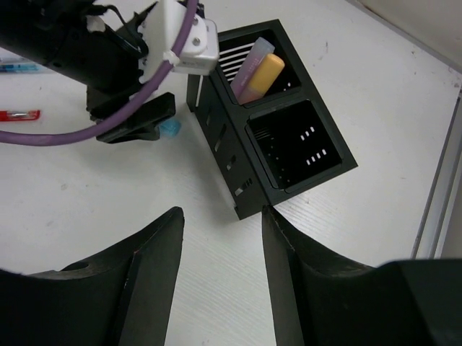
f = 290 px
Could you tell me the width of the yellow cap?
~0.023 metres
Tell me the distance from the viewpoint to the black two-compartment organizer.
~0.392 metres
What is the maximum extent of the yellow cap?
~0.042 metres
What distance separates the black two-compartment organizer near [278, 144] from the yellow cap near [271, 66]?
~0.116 metres
